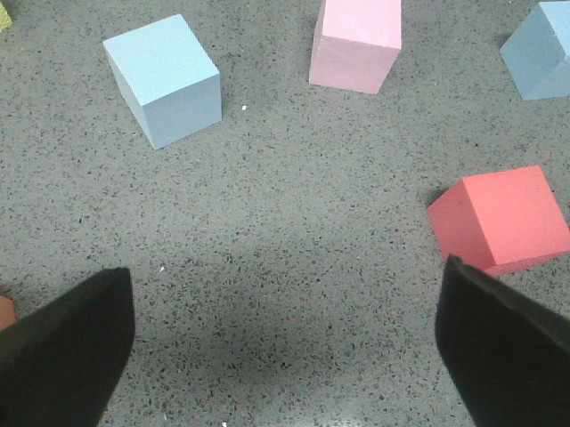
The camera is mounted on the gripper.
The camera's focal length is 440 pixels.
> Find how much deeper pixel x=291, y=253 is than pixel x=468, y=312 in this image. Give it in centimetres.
roughly 23.5 centimetres
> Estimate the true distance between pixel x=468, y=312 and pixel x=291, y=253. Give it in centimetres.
roughly 23.8 centimetres
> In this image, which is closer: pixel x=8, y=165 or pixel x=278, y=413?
pixel x=278, y=413
